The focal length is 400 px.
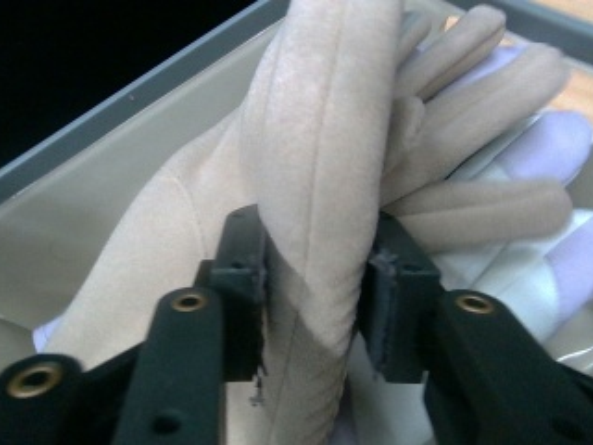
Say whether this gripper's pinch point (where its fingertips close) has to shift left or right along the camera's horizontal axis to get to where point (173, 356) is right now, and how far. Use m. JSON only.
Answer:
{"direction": "left", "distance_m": 0.018}

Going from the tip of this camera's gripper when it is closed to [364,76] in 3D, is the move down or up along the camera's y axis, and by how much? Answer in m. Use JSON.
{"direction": "up", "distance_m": 0.035}

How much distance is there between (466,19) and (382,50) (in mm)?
68

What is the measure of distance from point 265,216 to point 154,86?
0.397 ft

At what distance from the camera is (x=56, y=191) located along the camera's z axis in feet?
0.577

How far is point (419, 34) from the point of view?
15.0cm

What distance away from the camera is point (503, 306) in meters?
0.070

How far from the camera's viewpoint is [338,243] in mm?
80

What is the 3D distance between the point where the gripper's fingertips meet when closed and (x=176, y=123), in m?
0.110

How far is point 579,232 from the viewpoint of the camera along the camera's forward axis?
0.098m

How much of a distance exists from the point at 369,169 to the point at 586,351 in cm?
14.3

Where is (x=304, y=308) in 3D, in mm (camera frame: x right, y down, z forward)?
(2, 18, 83)

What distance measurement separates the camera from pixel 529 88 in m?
0.105

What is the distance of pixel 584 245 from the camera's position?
0.320 feet

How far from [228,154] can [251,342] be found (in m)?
0.054

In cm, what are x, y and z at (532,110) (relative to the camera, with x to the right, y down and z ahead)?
(6.1, -2.9, 10.8)

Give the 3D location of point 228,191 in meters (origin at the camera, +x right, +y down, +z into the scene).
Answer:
(-0.018, -0.008, 0.106)

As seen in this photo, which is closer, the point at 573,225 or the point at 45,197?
the point at 573,225

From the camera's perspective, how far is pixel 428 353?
7.1cm

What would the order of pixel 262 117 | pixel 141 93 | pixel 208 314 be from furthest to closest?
pixel 141 93 > pixel 262 117 > pixel 208 314

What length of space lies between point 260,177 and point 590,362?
0.512 ft

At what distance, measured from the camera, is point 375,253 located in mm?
83

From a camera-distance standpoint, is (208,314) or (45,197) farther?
(45,197)

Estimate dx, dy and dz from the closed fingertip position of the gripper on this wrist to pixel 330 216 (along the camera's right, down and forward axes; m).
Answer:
(0.006, -0.008, -0.034)

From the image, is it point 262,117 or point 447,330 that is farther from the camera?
point 262,117

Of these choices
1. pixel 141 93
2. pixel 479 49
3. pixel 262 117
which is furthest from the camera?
pixel 141 93
